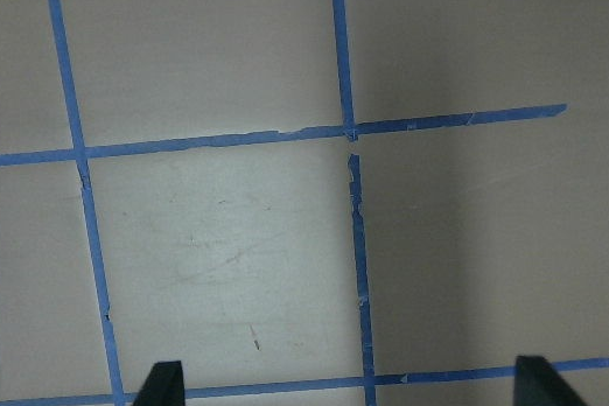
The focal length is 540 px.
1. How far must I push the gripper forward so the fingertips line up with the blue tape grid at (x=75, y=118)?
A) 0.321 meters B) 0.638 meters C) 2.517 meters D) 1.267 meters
A
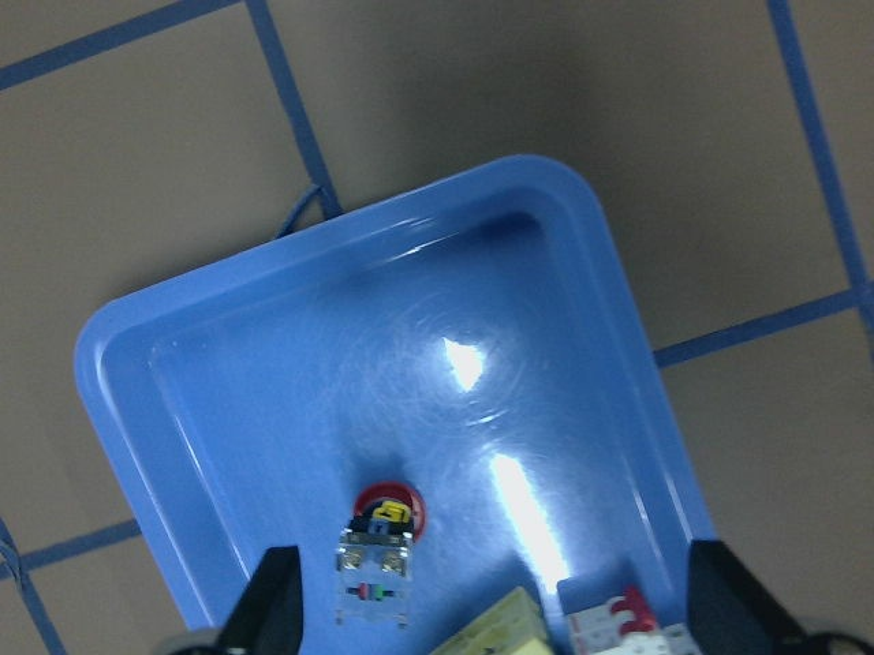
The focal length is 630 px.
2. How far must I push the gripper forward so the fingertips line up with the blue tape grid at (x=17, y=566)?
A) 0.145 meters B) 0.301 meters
A
